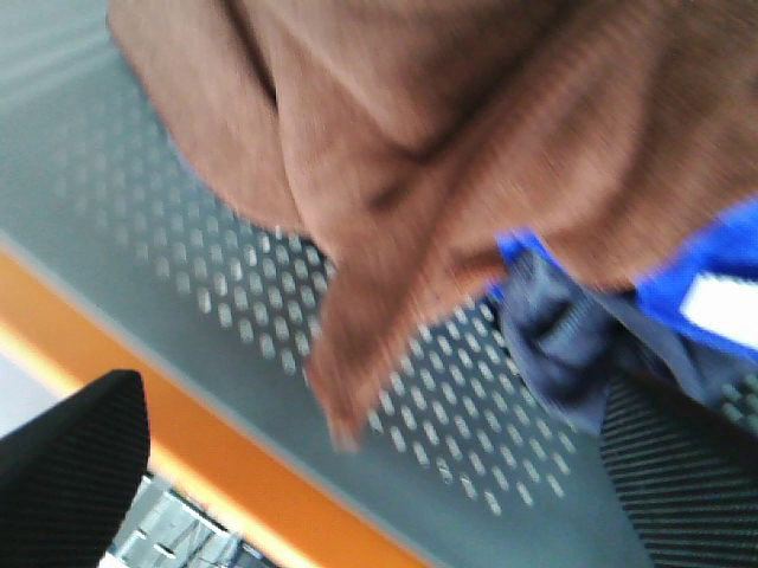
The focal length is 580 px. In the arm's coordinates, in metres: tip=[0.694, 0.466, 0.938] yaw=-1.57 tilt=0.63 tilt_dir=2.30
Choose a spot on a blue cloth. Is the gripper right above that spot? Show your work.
Blue cloth: pixel (711, 297)
Where the gripper would land: (506, 202)
Offset right in the image ≈ 0.069 m
Offset up in the image ≈ -0.045 m
Image right, in the arm's axes = (cos(yaw), sin(yaw)) = (cos(-1.57), sin(-1.57)) = (0.001, -1.000)
Image up, in the arm's axes = (-sin(yaw), cos(yaw)) = (1.000, 0.001)
Move = offset right · image right + offset up · image up = 0.069 · (0.001, -1.000) + (-0.045) · (1.000, 0.001) = (-0.045, -0.069) m
Goal = tip + move = (0.694, 0.466) + (-0.045, -0.069) = (0.649, 0.397) m
Distance to move = √((-0.045)² + (-0.069)²) = 0.082 m
Lined up (within 0.02 m)? 0.082 ≥ 0.02, so no
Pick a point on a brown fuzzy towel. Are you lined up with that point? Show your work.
Brown fuzzy towel: pixel (450, 131)
Where the gripper would land: (506, 202)
Offset right in the image ≈ -0.021 m
Offset up in the image ≈ 0.016 m
Image right, in the arm's axes = (cos(yaw), sin(yaw)) = (cos(-1.57), sin(-1.57)) = (0.001, -1.000)
Image up, in the arm's axes = (-sin(yaw), cos(yaw)) = (1.000, 0.001)
Move = offset right · image right + offset up · image up = -0.021 · (0.001, -1.000) + 0.016 · (1.000, 0.001) = (0.016, 0.021) m
Goal = tip + move = (0.694, 0.466) + (0.016, 0.021) = (0.710, 0.487) m
Distance to move = √(0.016² + 0.021²) = 0.026 m
Lined up (within 0.02 m)? 0.026 ≥ 0.02, so no
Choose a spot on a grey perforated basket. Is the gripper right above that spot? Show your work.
Grey perforated basket: pixel (179, 237)
Where the gripper would land: (506, 202)
Offset right in the image ≈ -0.130 m
Offset up in the image ≈ -0.062 m
Image right, in the arm's axes = (cos(yaw), sin(yaw)) = (cos(-1.57), sin(-1.57)) = (0.001, -1.000)
Image up, in the arm's axes = (-sin(yaw), cos(yaw)) = (1.000, 0.001)
Move = offset right · image right + offset up · image up = -0.130 · (0.001, -1.000) + (-0.062) · (1.000, 0.001) = (-0.062, 0.130) m
Goal = tip + move = (0.694, 0.466) + (-0.062, 0.130) = (0.632, 0.596) m
Distance to move = √((-0.062)² + 0.130²) = 0.144 m
Lined up (within 0.02 m)? 0.144 ≥ 0.02, so no
